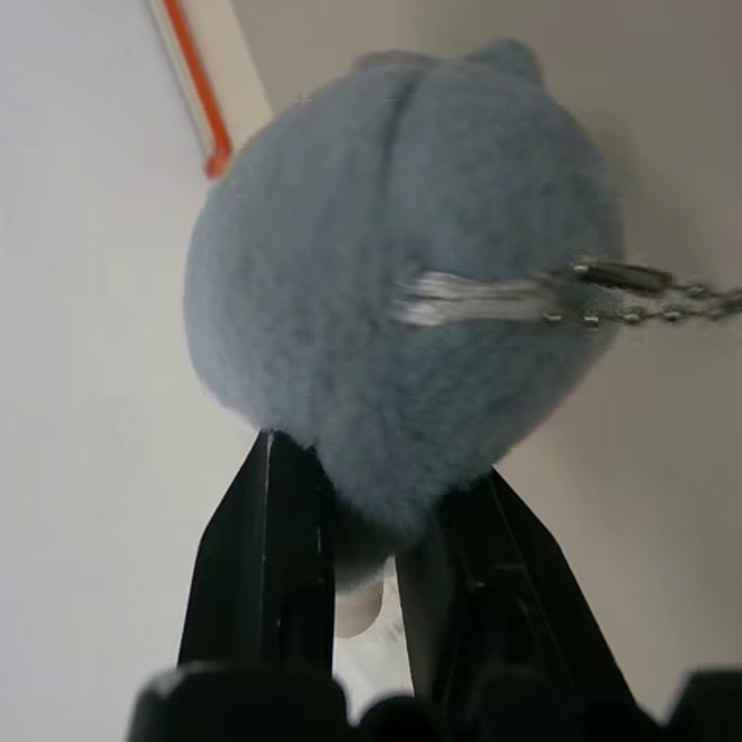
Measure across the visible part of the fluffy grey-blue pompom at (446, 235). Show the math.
Real span ≈ 5.3 cm
Endpoints: (246, 418), (573, 119)
Span in the image = √((573 - 246)² + (418 - 119)²) = 443 px
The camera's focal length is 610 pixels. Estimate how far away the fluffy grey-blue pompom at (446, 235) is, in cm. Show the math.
Distance = focal length · real span / span in the image = 610 · 5.3 / 443 = 7.3 cm
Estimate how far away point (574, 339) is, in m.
0.065
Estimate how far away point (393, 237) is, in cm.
6.7
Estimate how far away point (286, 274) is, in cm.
7.3
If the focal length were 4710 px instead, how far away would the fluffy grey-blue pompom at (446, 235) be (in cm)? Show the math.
Distance = focal length · real span / span in the image = 4710 · 5.3 / 443 = 56.3 cm
